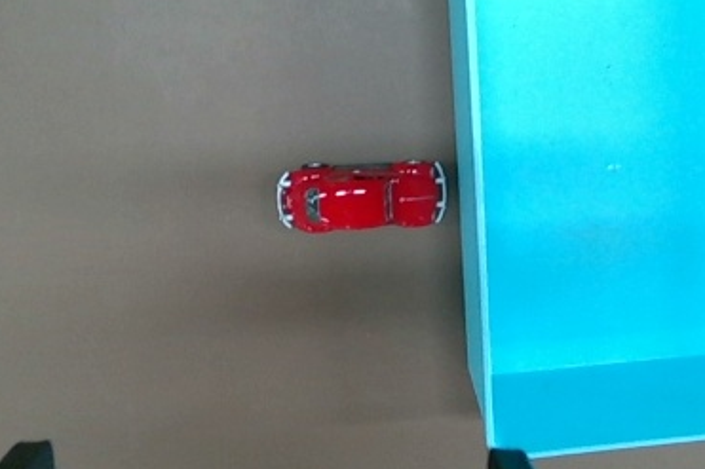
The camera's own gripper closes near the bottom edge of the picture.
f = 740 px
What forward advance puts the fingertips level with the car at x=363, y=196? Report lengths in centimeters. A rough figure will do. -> Roughly 33 cm
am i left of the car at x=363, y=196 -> Yes
